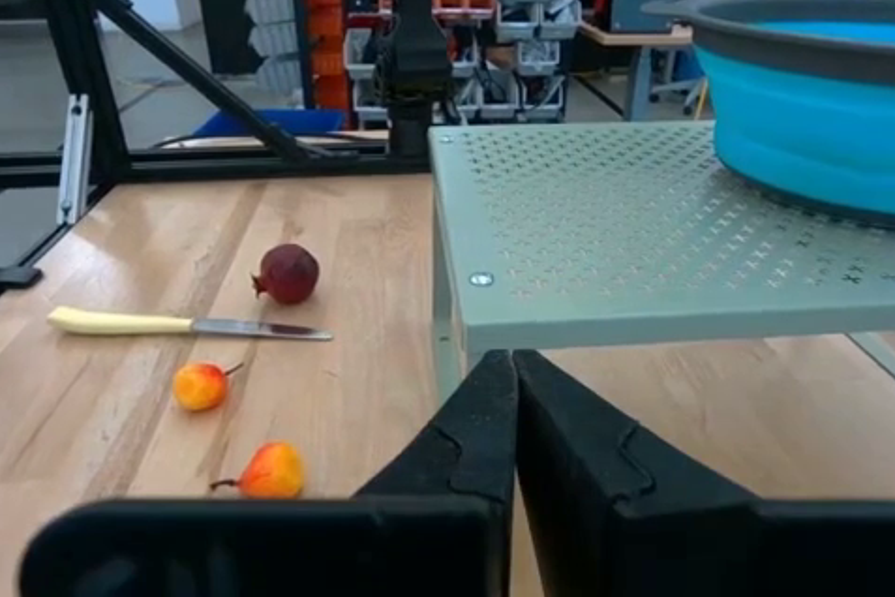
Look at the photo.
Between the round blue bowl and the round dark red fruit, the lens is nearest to the round blue bowl.
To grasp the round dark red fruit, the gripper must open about four centimetres.
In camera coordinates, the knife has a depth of forty-five centimetres.
